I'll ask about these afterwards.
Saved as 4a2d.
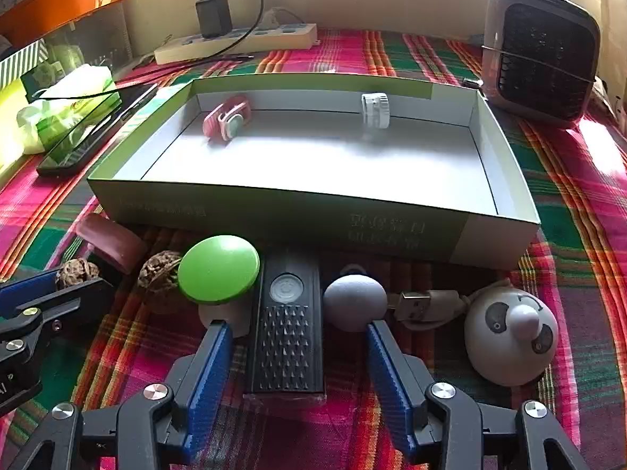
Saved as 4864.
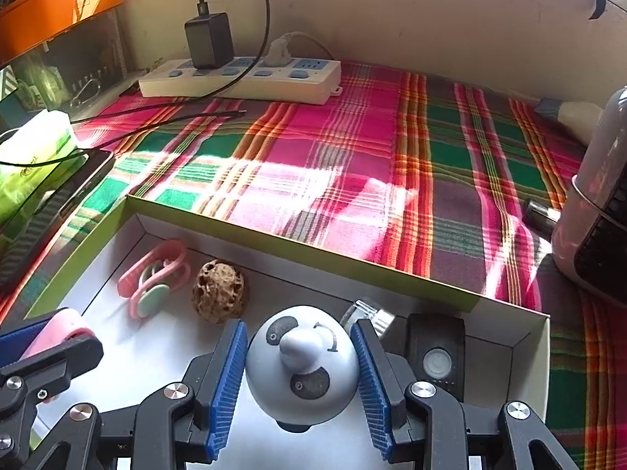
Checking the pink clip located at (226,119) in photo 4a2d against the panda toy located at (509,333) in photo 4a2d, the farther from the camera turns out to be the pink clip.
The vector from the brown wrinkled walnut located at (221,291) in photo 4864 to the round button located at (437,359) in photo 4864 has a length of 10 cm.
